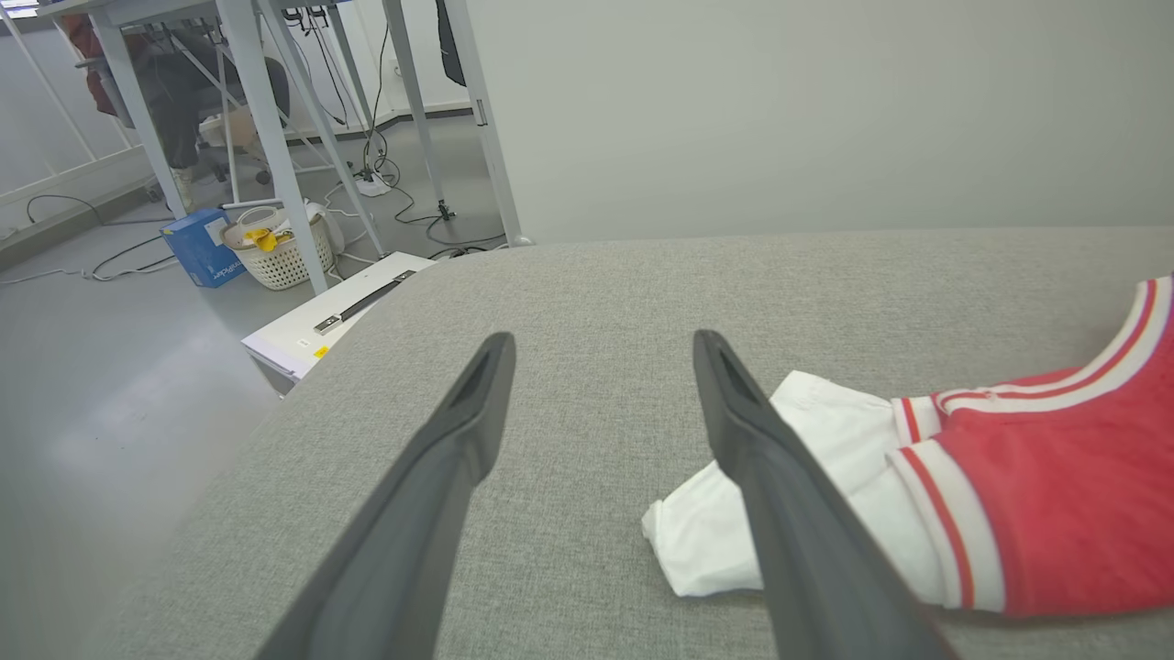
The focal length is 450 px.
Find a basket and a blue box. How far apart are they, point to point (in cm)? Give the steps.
Basket: pixel (275, 267), depth ≈ 108.6 cm
Blue box: pixel (209, 262), depth ≈ 118.5 cm
Gap in the image plane ≈ 26.1 cm
Depth gap = 118.5 − 108.6 = 9.9 cm
Distance = √(gap in the image plane² + depth gap²) = √(26.1² + 9.9²) = 27.9 cm
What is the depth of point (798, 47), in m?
0.47
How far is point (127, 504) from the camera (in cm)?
66.9
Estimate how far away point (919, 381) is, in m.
0.22
